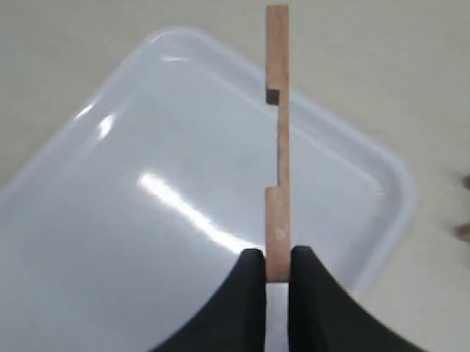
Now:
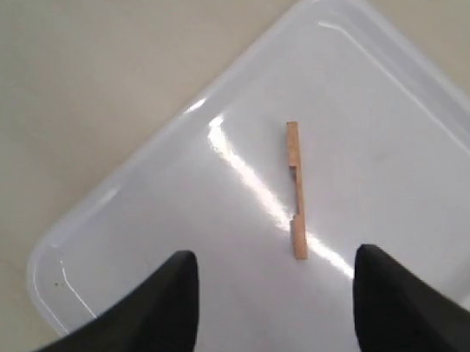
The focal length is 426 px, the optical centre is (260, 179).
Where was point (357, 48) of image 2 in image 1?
[224, 61]
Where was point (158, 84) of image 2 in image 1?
[26, 121]
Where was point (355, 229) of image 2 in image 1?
[240, 238]
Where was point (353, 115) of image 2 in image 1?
[226, 125]
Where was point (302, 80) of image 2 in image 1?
[172, 98]
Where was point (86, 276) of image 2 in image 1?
out of view
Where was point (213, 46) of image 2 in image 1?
[81, 78]
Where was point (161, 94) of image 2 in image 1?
[30, 130]
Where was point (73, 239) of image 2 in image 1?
out of view
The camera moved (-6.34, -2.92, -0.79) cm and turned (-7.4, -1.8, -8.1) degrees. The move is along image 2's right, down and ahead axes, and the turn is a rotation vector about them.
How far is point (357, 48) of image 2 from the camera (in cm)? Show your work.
Same point in image 1: (224, 61)
Lens distortion: small
With the camera's turn undone = (224, 61) rotated by (7.4, 1.8, 8.1) degrees = (258, -4)
Disparity in x = 258 - 357 = -99 px
Pixels from centre = 258 - 260 = -2 px
Depth = (focal length * move right - pixels from centre * move ahead) / disparity = (426 * (-6.34) - (-2) * (-0.79)) / (-99) = (-2700.84 - 1.58) / (-99) = -2702.42 / (-99) = 27.3 cm
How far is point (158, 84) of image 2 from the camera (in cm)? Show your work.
Same point in image 1: (26, 121)
Lens distortion: small
With the camera's turn undone = (26, 121) rotated by (7.4, 1.8, 8.1) degrees = (51, 33)
Disparity in x = 51 - 158 = -107 px
Pixels from centre = 51 - 260 = -209 px
Depth = (focal length * move right - pixels from centre * move ahead) / disparity = (426 * (-6.34) - (-209) * (-0.79)) / (-107) = (-2700.84 - 165.11) / (-107) = -2865.95 / (-107) = 26.8 cm
